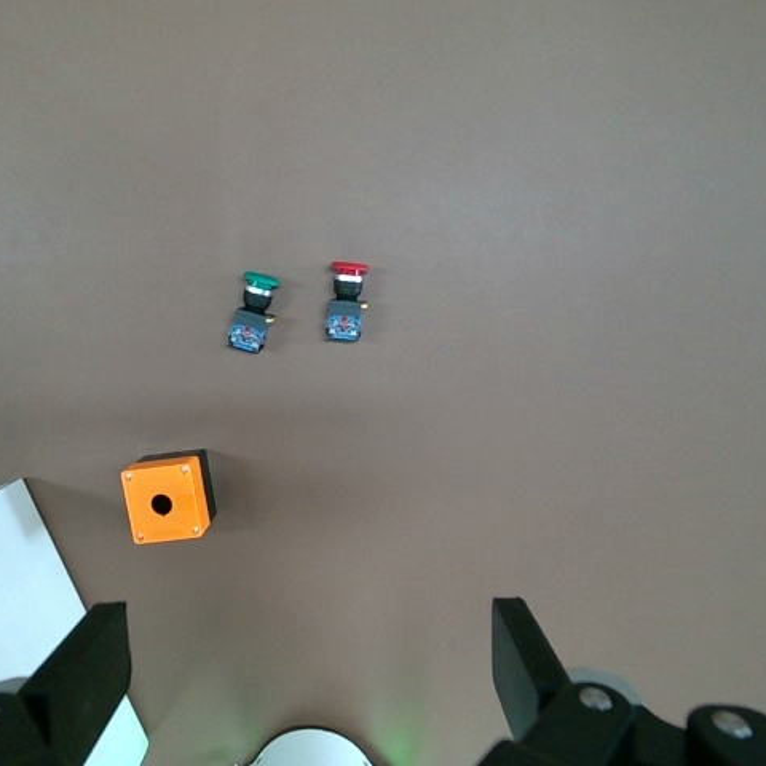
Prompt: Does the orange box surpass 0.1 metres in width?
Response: nope

